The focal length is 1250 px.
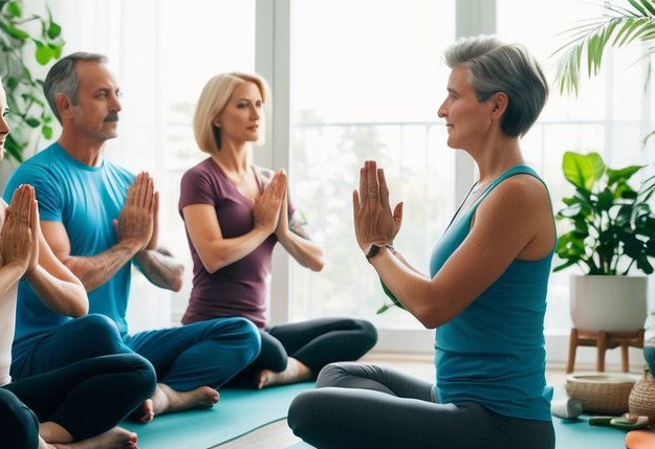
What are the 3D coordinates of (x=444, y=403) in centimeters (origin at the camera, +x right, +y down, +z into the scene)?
(25, 39, 274)

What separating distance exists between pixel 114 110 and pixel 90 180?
0.76 feet

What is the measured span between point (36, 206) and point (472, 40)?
1051 millimetres

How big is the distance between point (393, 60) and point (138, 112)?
119 cm

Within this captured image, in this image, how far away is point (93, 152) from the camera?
3912 mm

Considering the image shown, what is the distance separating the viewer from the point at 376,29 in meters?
5.81

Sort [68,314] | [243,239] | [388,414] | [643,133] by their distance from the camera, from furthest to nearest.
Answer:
[643,133]
[243,239]
[68,314]
[388,414]

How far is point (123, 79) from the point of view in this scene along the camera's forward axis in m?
5.68

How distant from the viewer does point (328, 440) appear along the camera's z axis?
266 centimetres

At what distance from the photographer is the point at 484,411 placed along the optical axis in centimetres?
266

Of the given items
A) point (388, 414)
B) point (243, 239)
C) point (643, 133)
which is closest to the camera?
point (388, 414)

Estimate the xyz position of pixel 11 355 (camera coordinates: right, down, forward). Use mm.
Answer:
(-802, 333, 3129)

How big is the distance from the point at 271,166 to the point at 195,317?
1.56 meters

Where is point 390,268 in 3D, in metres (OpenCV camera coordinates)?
(0.13, 0.09, 2.66)

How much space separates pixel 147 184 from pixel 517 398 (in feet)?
5.11

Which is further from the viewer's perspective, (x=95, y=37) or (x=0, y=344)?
(x=95, y=37)

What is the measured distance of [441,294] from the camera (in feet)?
8.46

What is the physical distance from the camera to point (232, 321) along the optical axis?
411 cm

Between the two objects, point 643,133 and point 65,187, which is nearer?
point 65,187

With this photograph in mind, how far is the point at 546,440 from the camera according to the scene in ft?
9.11

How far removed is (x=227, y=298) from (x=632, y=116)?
200 centimetres

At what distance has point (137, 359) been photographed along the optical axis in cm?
301

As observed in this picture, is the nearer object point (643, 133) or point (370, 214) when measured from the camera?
point (370, 214)
